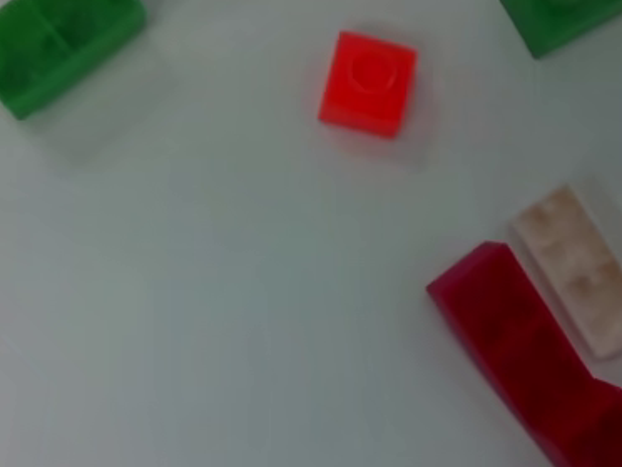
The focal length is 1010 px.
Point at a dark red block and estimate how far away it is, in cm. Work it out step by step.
Location: (544, 372)
Opposite edges: (506, 403), (574, 349)
Apparent size = √((574 − 506)² + (403 − 349)²) = 87 px
Real size ≈ 1.6 cm
Distance = focal length × real size / apparent size = 1010 × 1.6 / 87 = 18.6 cm
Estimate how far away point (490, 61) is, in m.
0.204
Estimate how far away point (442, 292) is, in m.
0.189
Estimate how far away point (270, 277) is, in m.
0.196
